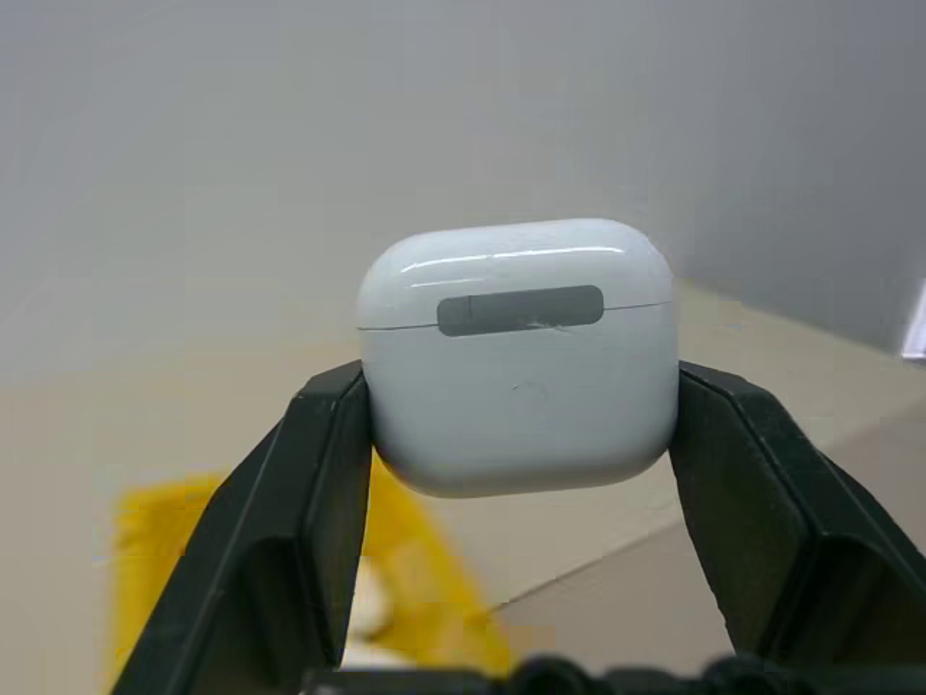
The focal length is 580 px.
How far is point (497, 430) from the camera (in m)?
0.09
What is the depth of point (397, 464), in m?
0.09
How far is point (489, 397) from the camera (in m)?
0.09
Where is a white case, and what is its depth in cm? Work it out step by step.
Location: (517, 354)
Edges: (364, 372), (676, 344)
Span in the image = sqrt((676 - 364)^2 + (372 - 344)^2) = 313 px
Real span ≈ 4.7 cm
Depth = focal length * real span / span in the image = 580 * 4.7 / 313 = 8.7 cm
